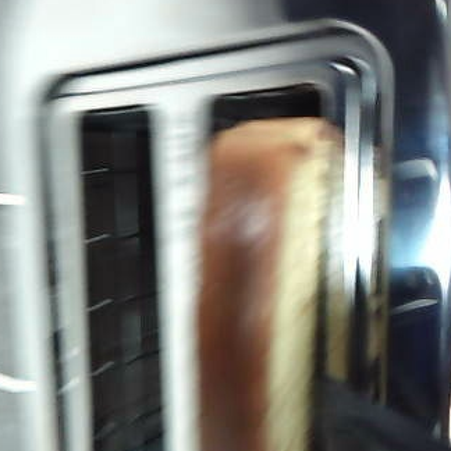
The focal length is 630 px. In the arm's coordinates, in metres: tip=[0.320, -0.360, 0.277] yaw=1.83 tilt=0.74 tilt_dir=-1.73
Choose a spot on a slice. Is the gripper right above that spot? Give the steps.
Slice: pixel (262, 329)
Going straight down, the gripper lands at: (234, 391)
Gap right in the image ≈ 0.006 m
Gap up in the image ≈ 0.015 m
Image right, in the arm's axes = (cos(yaw), sin(yaw)) = (cos(1.83), sin(1.83)) = (-0.256, 0.967)
Image up, in the arm's axes = (-sin(yaw), cos(yaw)) = (-0.967, -0.256)
Move = gap right × image right + gap up × image up = 0.006 × (-0.256, 0.967) + 0.015 × (-0.967, -0.256) = (-0.016, 0.002) m
Target = tip + move = (0.320, -0.360) + (-0.016, 0.002) = (0.304, -0.358) m
Length of the move = √((-0.016)² + 0.002²) = 0.016 m
Lined up (within 0.02 m)? 0.016 < 0.02, so yes
